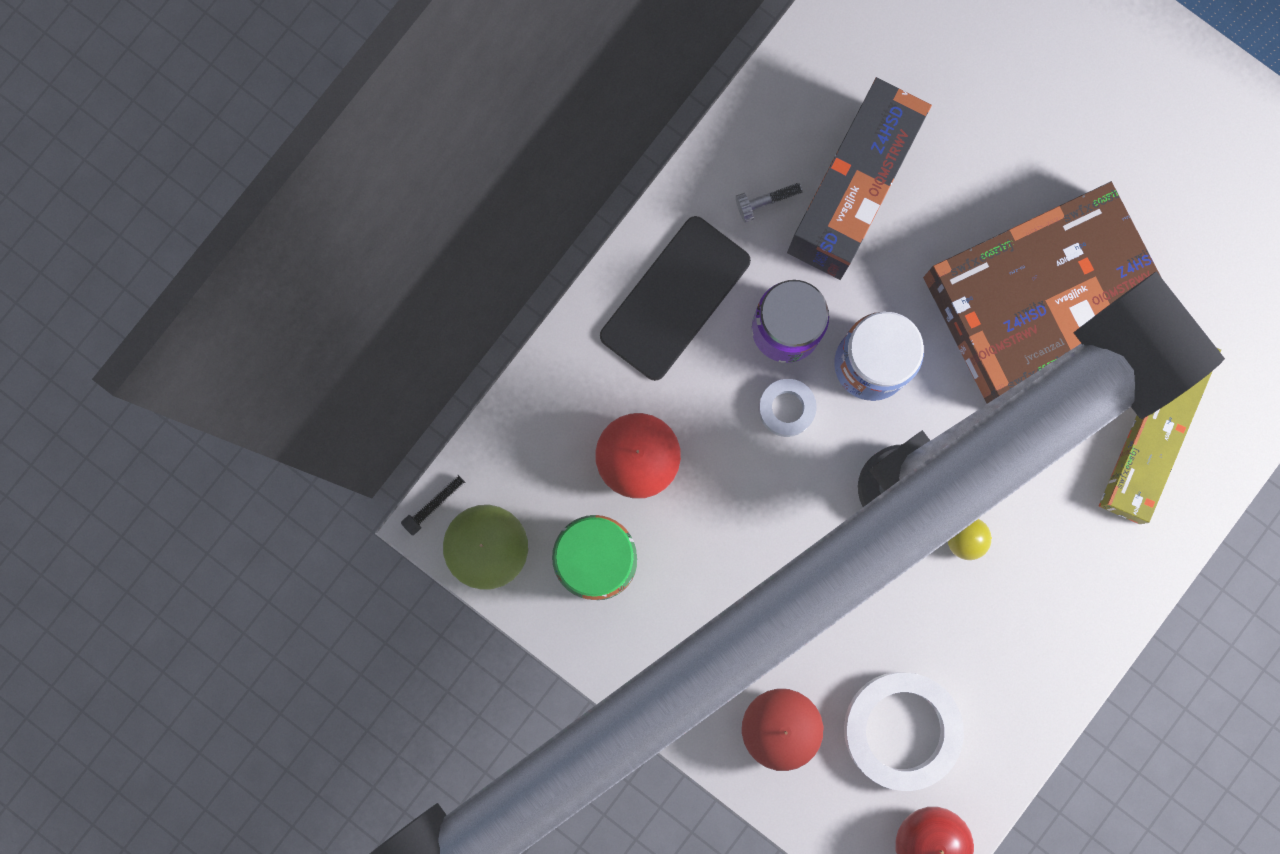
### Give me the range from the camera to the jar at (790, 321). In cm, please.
Approx. 162 cm.

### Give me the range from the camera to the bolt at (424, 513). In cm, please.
Approx. 168 cm.

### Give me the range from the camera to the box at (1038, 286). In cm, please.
Approx. 166 cm.

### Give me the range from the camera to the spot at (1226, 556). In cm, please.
Approx. 244 cm.

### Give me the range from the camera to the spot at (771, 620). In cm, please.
Approx. 106 cm.

